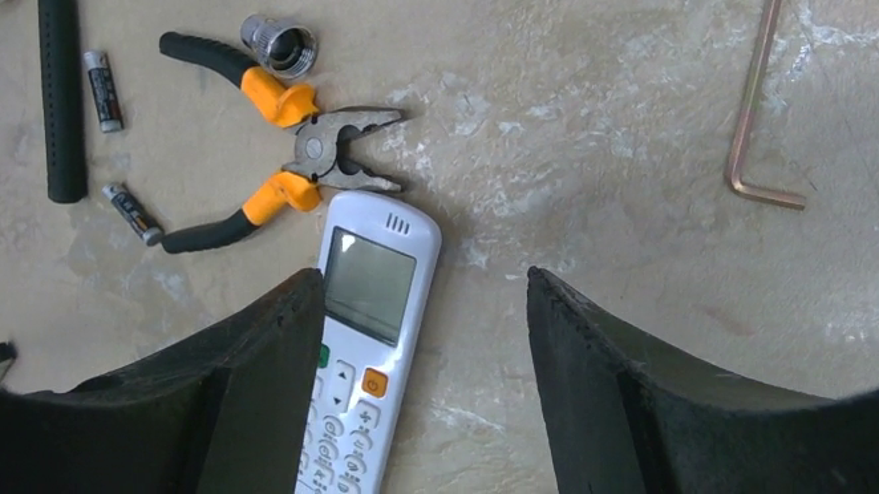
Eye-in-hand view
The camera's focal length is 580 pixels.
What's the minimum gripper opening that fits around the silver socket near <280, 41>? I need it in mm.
21 mm

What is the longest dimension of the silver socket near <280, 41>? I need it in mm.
32 mm

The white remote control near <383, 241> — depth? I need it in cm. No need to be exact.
21 cm

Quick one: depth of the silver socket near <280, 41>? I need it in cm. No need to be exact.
22 cm

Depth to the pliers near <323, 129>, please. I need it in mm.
228 mm

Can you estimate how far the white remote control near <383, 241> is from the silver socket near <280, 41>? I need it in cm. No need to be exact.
9 cm

